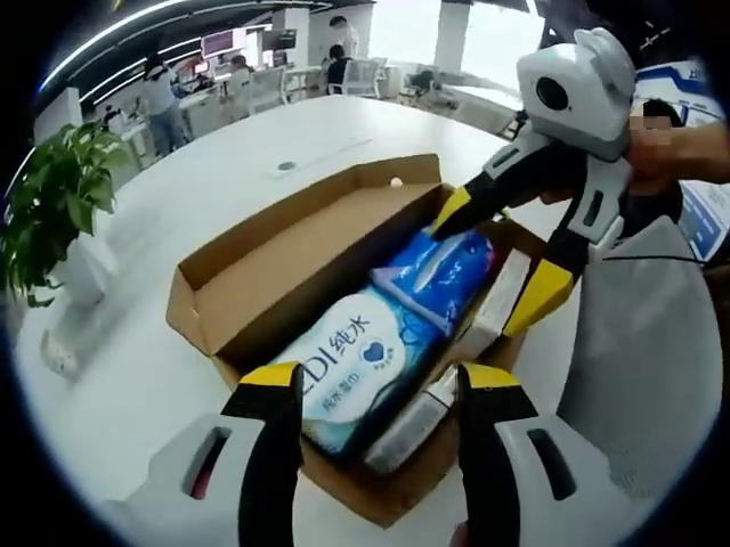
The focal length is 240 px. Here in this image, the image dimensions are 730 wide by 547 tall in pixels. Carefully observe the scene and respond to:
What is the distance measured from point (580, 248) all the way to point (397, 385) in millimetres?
147

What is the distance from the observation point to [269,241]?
28.6 centimetres

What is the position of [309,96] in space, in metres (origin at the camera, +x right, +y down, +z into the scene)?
(-1.043, -2.673, 3.062)

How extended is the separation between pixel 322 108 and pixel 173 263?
2.649 ft

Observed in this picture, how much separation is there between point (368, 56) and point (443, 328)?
230.86 inches

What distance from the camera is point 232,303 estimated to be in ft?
0.580

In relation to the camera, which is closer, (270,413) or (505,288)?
(270,413)

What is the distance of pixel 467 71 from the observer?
326.0 cm

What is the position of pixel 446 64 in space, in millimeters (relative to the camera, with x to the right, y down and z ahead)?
(1364, -3833, 3291)

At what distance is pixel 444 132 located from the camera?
2.167 feet

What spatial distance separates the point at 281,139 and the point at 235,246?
45.3 cm

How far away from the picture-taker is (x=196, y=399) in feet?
0.556

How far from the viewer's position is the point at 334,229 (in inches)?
9.85

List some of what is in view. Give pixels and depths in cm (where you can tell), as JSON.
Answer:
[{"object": "white-and-blue wipes pack", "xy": [359, 365], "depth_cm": 15.8}, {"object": "darker blue soft pack", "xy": [439, 274], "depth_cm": 22.4}, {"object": "flat white carton", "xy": [499, 299], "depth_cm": 20.1}, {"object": "matt brown cardboard shoe box", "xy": [299, 253], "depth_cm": 22.2}, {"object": "smooth white table", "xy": [148, 376]}]

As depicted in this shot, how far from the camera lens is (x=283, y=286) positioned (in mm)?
176

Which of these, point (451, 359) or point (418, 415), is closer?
point (418, 415)

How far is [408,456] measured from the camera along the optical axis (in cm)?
14.5
